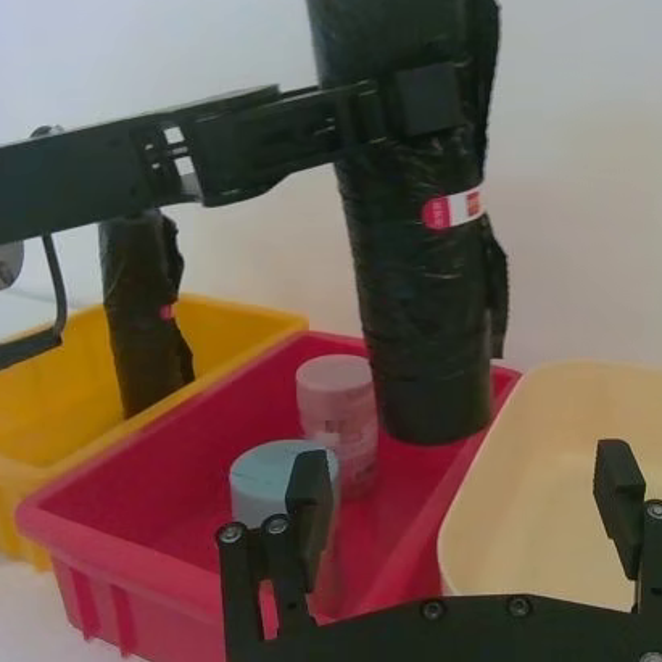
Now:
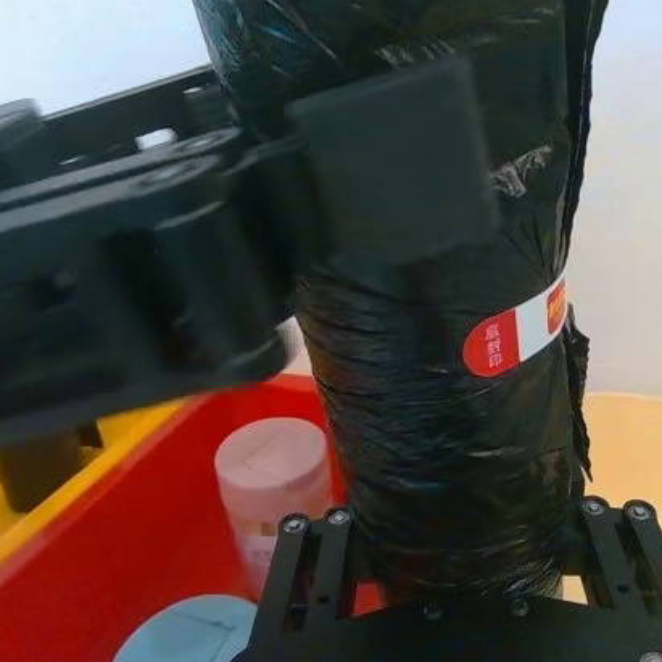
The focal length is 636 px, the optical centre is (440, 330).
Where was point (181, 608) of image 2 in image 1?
[274, 443]
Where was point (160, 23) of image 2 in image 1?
[273, 72]
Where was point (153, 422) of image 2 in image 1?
[246, 357]
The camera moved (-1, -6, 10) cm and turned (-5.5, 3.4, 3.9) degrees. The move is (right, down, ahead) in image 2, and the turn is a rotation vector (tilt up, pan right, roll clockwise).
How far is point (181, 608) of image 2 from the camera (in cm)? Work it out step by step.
Match in image 1: (274, 443)
Lens distortion: small
Without the rotation = (274, 443) rotated by (5.5, -3.4, -3.9) degrees = (242, 395)
Shift in y = 395 - 608 = -213 px
Pixels from centre = 395 - 330 = 65 px
Depth = (focal length × move down - pixels from centre × move ahead) / shift = (636 × (-6) - 65 × 10) / (-213) = (-3816 - 650) / (-213) = -4466 / (-213) = 21.0 cm
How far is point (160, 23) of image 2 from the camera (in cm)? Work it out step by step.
Match in image 1: (273, 72)
Lens distortion: small
Without the rotation = (273, 72) rotated by (5.5, -3.4, -3.9) degrees = (203, 6)
Shift in x = 203 - 160 = 43 px
Pixels from centre = 203 - 440 = -237 px
Depth = (focal length × move right - pixels from centre × move ahead) / shift = (636 × (-1) - (-237) × 10) / 43 = (-636 - (-2370)) / 43 = 1734 / 43 = 40.3 cm
